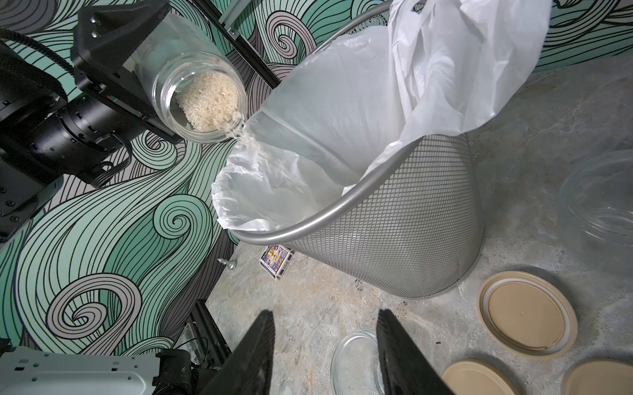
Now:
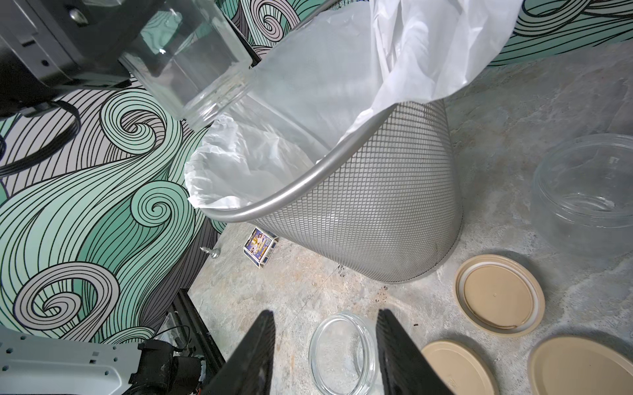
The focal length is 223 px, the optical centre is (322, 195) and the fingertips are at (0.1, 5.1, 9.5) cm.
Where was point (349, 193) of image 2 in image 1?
[375, 217]
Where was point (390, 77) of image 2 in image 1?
[418, 109]
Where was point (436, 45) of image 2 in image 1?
[462, 78]
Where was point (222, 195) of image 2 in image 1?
[249, 216]
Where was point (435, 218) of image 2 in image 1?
[457, 235]
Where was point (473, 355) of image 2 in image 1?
[501, 377]
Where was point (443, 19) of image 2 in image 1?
[468, 52]
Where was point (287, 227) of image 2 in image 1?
[312, 247]
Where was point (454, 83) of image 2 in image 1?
[482, 115]
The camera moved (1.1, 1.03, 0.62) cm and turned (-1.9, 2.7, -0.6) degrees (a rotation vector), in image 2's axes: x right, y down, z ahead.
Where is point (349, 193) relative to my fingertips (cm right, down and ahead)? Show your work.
Match in image 1: (375, 217)
Lens distortion: small, but non-square pixels can throw off triangulation
Estimated depth ≈ 15.1 cm
Right of the camera = (x − centre x) × depth / focal length = (349 − 322) × 15.1 / 223 = 1.8 cm
Down from the camera = (y − centre y) × depth / focal length = (193 − 195) × 15.1 / 223 = -0.1 cm
Offset = (right, down, depth) − fingertips = (1.8, -0.1, 15.1) − (0.1, 5.1, 9.5) = (1.7, -5.2, 5.6) cm
Would closing now pinch that exact spot? no
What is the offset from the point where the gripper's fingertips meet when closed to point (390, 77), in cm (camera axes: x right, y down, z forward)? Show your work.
Match in image 1: (418, 109)
Lens distortion: small
With the camera's turn undone = (418, 109) rotated by (1.9, -2.7, 0.6) degrees = (408, 103)
Disparity in y = 103 − 77 = 26 px
Pixels from centre = 103 − 195 = -92 px
Depth = (focal length × move down − pixels from centre × move ahead) / disparity = (223 × 1.03 − (-92) × 0.62) / 26 = (229.69 − (-57.04)) / 26 = 286.73 / 26 = 11.0 cm
Right of the camera ≈ 3.4 cm
Down from the camera ≈ -5.5 cm
Offset = (right, down, depth) − fingertips = (3.4, -5.5, 11.0) − (0.1, 5.1, 9.5) = (3.3, -10.6, 1.5) cm
Would closing now pinch that exact spot? no
